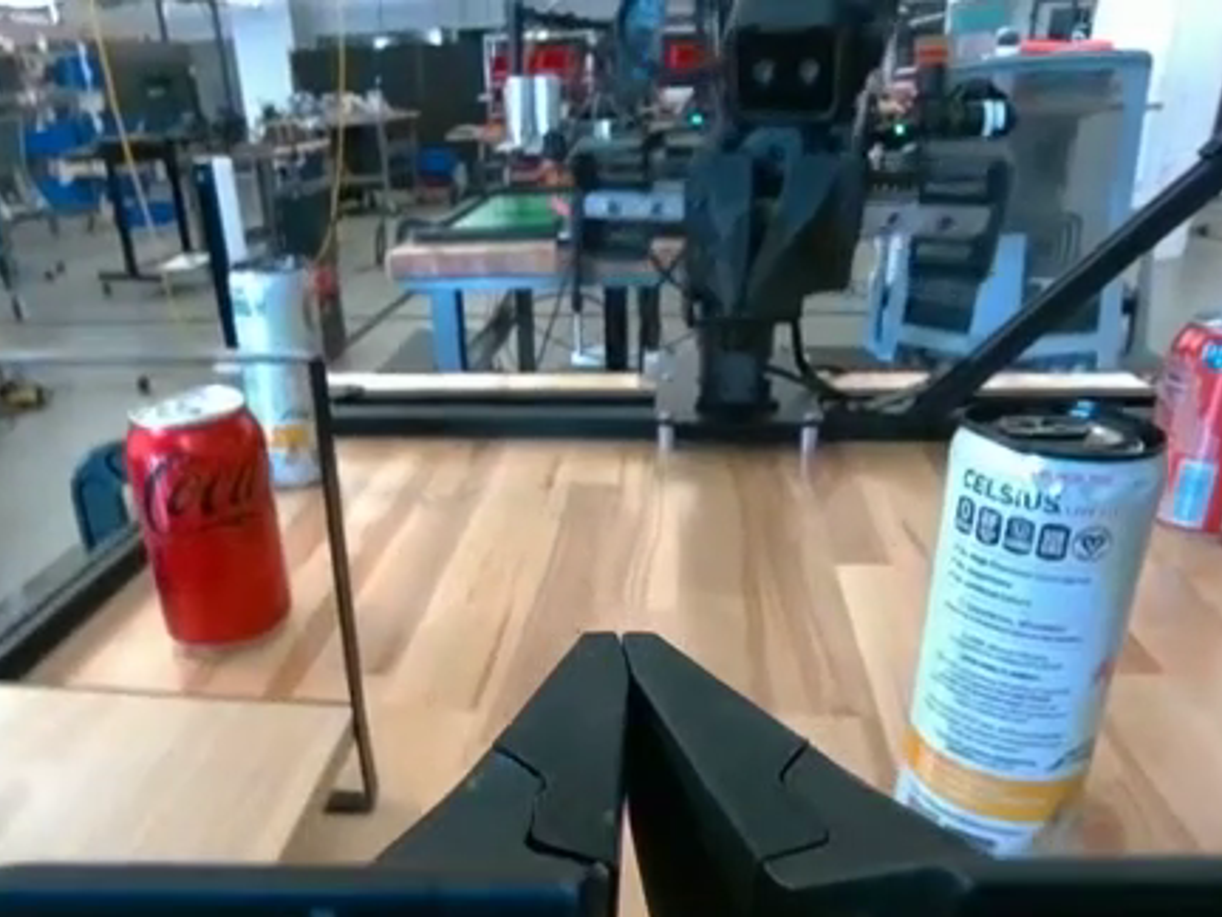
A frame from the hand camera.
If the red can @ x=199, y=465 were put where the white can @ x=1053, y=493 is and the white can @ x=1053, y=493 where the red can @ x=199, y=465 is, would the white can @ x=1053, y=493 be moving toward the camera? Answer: no
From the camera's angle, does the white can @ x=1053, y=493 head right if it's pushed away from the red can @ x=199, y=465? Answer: yes
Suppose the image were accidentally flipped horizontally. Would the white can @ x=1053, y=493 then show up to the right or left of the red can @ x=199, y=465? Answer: left
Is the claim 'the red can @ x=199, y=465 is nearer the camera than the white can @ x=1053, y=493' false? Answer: yes
